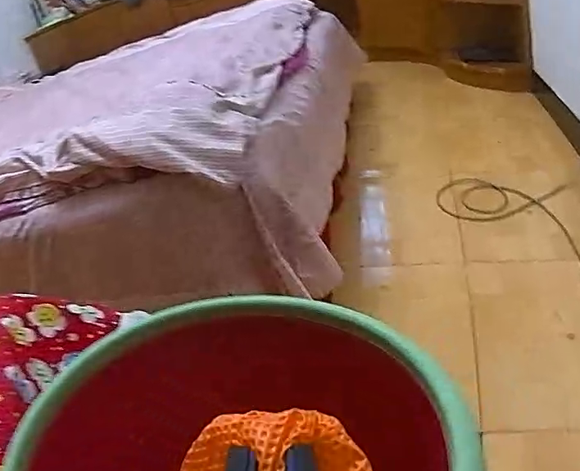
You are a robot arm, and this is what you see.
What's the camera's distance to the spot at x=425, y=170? 1.64 m
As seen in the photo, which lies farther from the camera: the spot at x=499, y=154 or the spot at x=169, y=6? the spot at x=169, y=6
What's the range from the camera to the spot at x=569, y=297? 1.01 m
